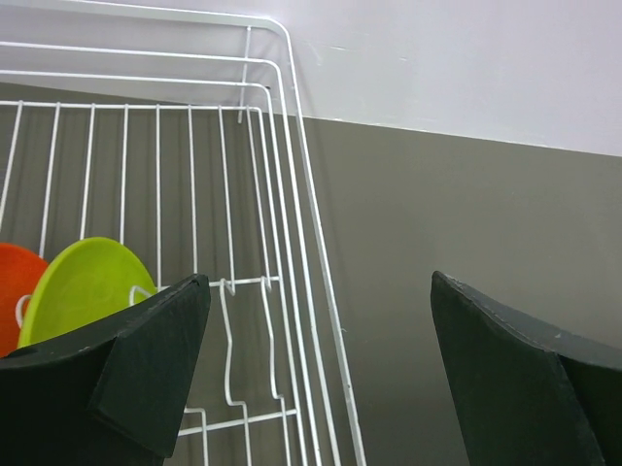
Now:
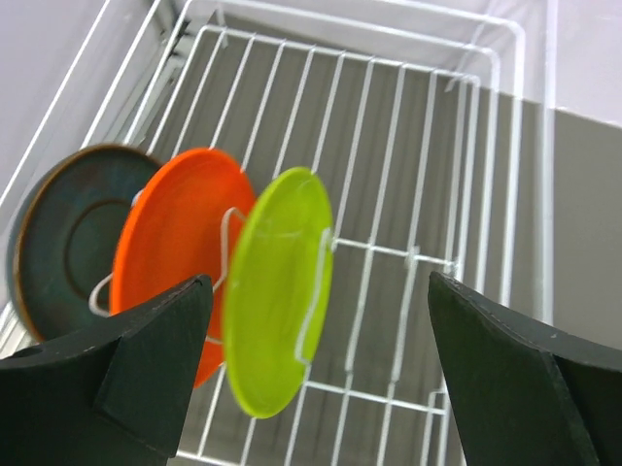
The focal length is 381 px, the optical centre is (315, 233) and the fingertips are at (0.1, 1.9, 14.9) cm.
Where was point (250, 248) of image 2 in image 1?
[33, 330]
